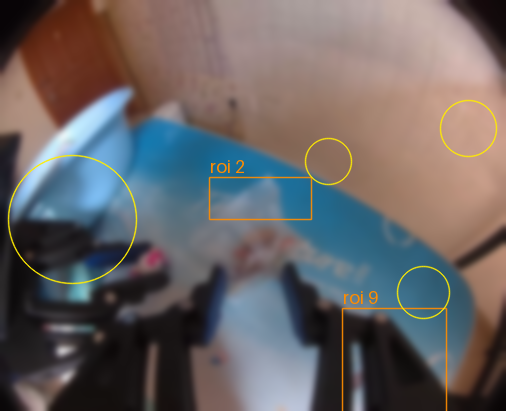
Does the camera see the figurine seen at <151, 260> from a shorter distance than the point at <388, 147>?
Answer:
Yes.
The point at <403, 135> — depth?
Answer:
About 36.6 cm.
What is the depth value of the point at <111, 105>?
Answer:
About 12.6 cm.
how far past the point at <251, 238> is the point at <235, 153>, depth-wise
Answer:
About 9.0 cm.
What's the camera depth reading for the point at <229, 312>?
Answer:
About 12.0 cm.
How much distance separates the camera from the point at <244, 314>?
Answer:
About 11.8 cm.
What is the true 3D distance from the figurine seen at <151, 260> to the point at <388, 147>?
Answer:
About 60.3 cm.
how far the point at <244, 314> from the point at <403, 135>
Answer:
About 55.7 cm.
